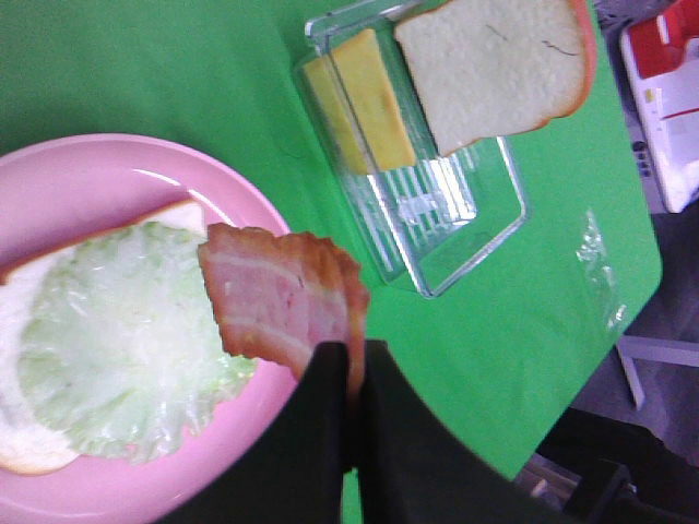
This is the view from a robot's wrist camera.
Operator: Compare the depth of point <591, 225> and the pink plate at pixel <110, 164>; which is closer to the camera?
Robot: The pink plate at pixel <110, 164>
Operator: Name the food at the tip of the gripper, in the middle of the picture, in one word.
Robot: Bacon
Operator: Which one's nearer, the lettuce leaf at pixel <119, 326> or point <326, 137>?
Robot: The lettuce leaf at pixel <119, 326>
Operator: Under 7 inches from the camera, the bread slice at pixel <22, 318>? Write 1 for yes and 0 for no.
Robot: 0
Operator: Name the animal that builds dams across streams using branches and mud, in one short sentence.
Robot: Beavers build dams across streams.
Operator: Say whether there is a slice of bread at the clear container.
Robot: Yes, there is.
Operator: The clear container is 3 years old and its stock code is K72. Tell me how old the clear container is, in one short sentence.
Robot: The clear container is 3 years old.
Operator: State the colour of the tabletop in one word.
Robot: Green
